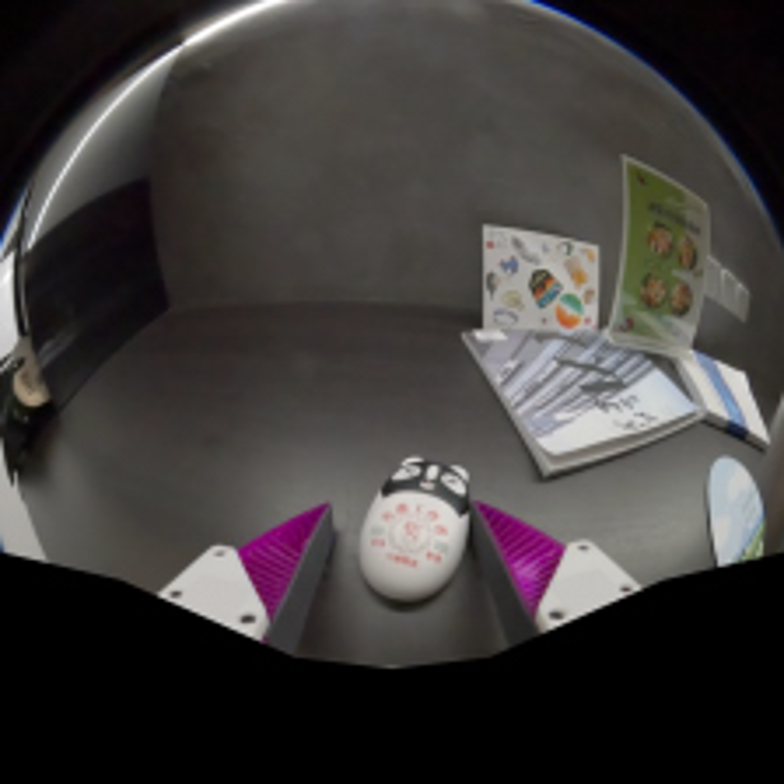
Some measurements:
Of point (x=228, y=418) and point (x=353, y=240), point (x=228, y=418) is lower.
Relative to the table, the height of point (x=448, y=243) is 112 millimeters.
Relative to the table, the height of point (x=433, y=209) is 166 millimeters.
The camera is 193 millimeters above the table.
